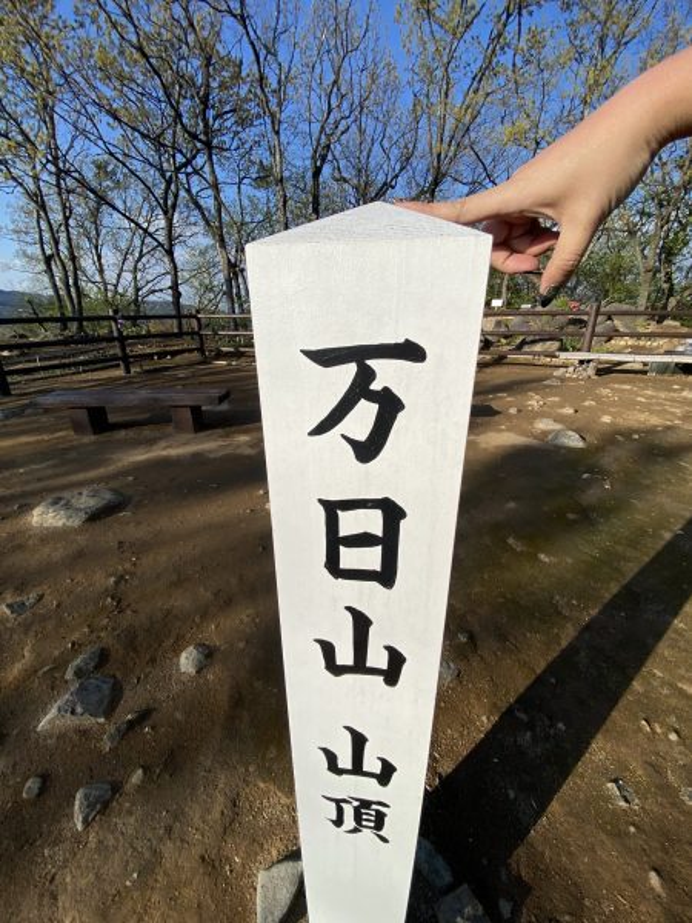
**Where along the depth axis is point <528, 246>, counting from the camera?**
1.51 metres, roughly.

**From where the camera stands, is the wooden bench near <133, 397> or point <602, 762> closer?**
It looks like point <602, 762> is nearer.

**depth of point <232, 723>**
Looks like 2.13 metres.

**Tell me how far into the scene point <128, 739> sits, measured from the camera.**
Roughly 2.08 metres from the viewpoint.

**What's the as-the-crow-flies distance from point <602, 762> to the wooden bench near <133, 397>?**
Somewhere around 4.40 metres.

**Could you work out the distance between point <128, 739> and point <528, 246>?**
They're about 2.35 metres apart.

